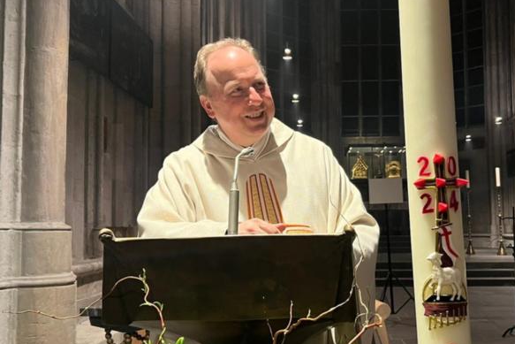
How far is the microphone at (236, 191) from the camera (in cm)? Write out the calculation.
Edge pixels: (245, 147), (228, 235)
Actual span across the view ≈ 18.0 cm
Apparent span = √((245 − 228)² + (235 − 147)²) = 90 px
Focal length ≈ 600 px
Depth = focal length × actual span / apparent span = 600 × 18.0 / 90 = 120.0 cm
